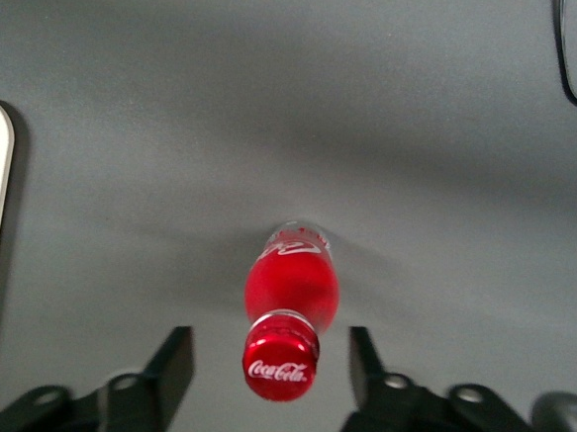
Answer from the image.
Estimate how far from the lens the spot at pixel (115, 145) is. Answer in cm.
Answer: 30.8
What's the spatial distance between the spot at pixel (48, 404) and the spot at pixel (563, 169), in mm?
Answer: 351
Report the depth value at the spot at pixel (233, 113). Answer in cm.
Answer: 30.1
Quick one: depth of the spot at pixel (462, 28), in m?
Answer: 0.285
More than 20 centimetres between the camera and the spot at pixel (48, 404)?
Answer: no
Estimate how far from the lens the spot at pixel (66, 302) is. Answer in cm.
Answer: 32.8
